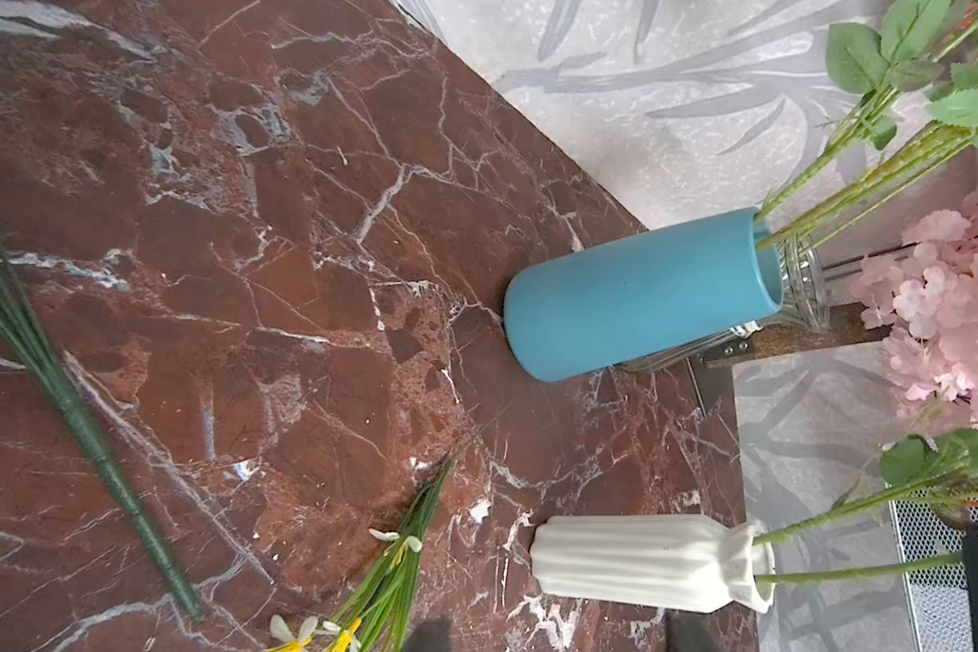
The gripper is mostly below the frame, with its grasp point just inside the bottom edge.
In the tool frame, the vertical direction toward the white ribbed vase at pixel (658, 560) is down.
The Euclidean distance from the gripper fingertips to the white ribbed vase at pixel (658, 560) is 30.0 centimetres.
